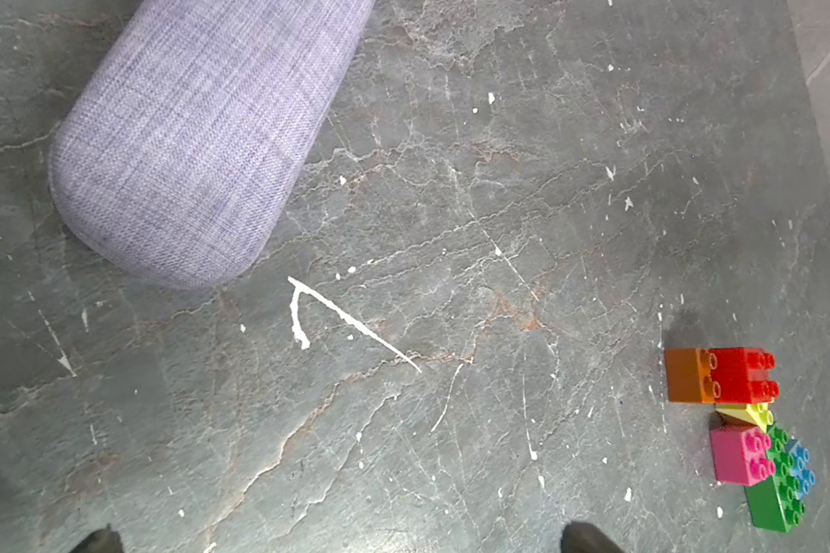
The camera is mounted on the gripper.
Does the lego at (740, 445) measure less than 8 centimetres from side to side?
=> Yes
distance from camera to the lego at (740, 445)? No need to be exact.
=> 33 centimetres
